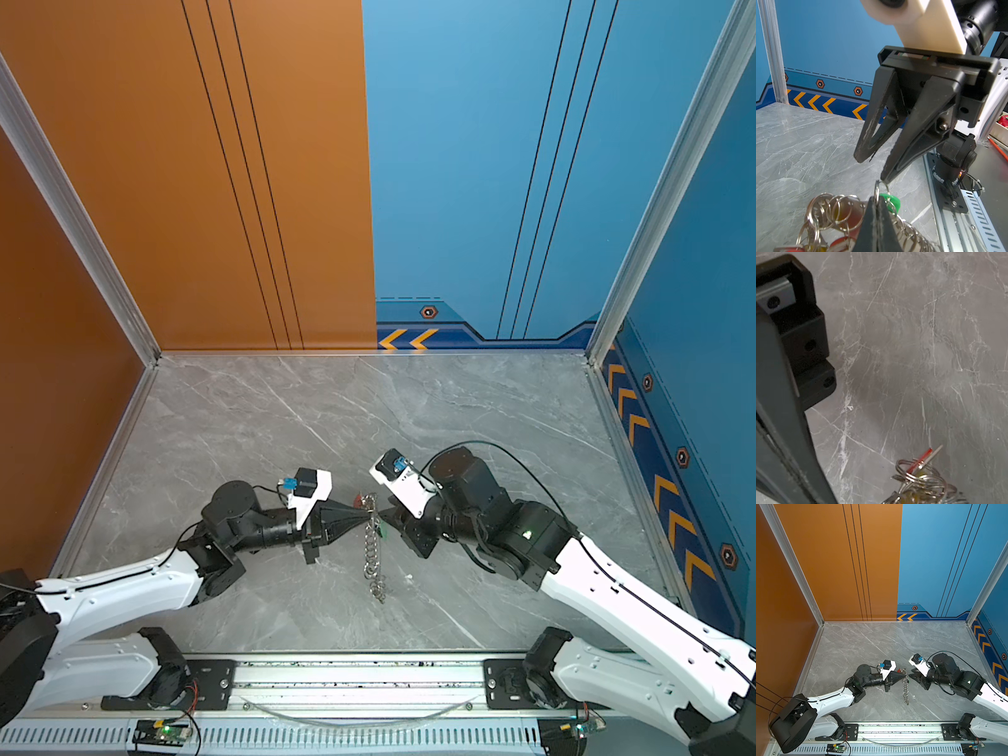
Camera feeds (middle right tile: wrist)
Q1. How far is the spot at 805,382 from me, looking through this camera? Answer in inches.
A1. Its depth is about 6.3 in.

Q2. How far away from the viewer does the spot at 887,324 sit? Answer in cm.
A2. Its depth is about 45.2 cm.

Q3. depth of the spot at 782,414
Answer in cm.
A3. Somewhere near 10.4 cm.

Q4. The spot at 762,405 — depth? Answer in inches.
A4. Around 4.1 in.

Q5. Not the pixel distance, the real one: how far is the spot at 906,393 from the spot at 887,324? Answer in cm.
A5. 11.5 cm or so.

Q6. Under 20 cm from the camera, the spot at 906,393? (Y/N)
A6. N

